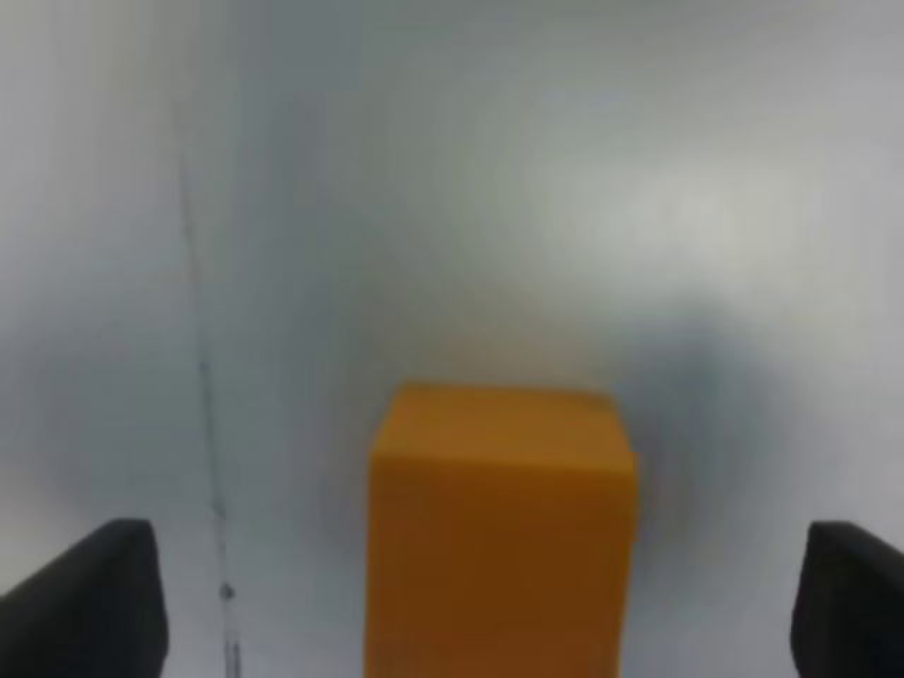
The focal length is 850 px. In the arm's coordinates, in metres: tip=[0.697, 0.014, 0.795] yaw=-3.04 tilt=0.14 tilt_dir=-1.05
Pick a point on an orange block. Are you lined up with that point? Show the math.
Orange block: at (499, 523)
Spot straight below the gripper: (484, 532)
Error right in the picture ~ 0.003 m
Error up in the picture ~ 0.002 m
Picture right, in the arm's axes = (cos(yaw), sin(yaw)) = (cos(-3.04), sin(-3.04)) = (-0.995, -0.101)
Picture up, in the arm's axes = (-sin(yaw), cos(yaw)) = (0.101, -0.995)
Move = error right * picture right + error up * picture up = 0.003 * (-0.995, -0.101) + 0.002 * (0.101, -0.995) = (-0.003, -0.002) m
Target = tip + move = (0.697, 0.014) + (-0.003, -0.002) = (0.694, 0.012) m
Distance to move = sqrt((-0.003)**2 + (-0.002)**2) = 0.004 m
Lined up (within 0.02 m)? 0.004 < 0.02, so yes
